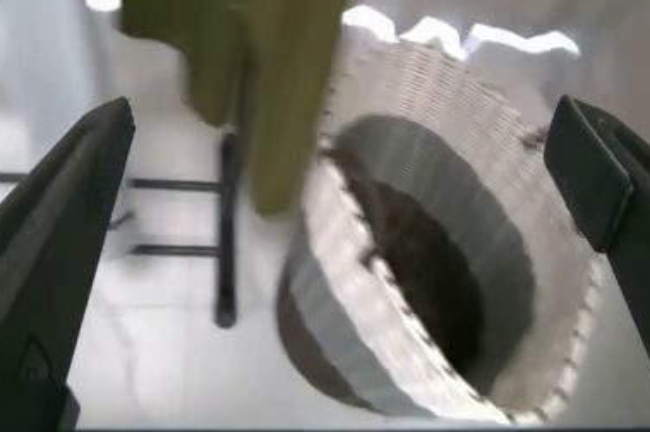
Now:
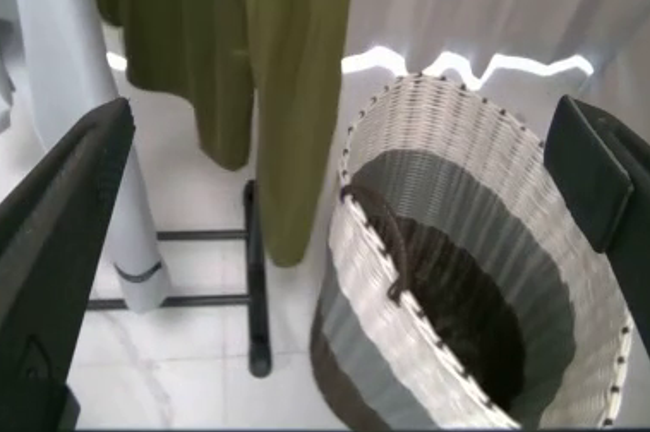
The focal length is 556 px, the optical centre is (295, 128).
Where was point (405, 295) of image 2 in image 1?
[378, 262]
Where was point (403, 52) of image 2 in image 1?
[390, 15]
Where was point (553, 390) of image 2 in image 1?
[506, 357]
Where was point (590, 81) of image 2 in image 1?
[569, 59]
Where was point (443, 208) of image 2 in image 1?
[416, 174]
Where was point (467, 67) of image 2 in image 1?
[452, 36]
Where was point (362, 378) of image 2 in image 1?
[326, 335]
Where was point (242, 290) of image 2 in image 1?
[211, 242]
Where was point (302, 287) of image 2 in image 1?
[272, 243]
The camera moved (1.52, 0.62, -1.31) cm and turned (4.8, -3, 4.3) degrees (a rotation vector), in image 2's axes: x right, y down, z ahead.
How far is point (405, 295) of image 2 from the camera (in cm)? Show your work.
Same point in image 1: (378, 262)
Lens distortion: small
Without the rotation = (378, 262) rotated by (-4.8, 3, -4.3) degrees = (422, 306)
Disparity in x = 422 - 405 = 17 px
Pixels from centre = 422 - 295 = 127 px
Depth = (focal length × move right - pixels from centre × move ahead) / disparity = (556 × 1.52 - 127 × (-1.31)) / 17 = (845.12 - (-166.37)) / 17 = 1011.49 / 17 = 59.5 cm
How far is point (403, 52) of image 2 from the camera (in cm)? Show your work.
Same point in image 1: (390, 15)
Lens distortion: small
Without the rotation = (390, 15) rotated by (-4.8, 3, -4.3) degrees = (412, 54)
Disparity in x = 412 - 403 = 9 px, too small to triangulate
Depth by eye ≈ 160.3 cm
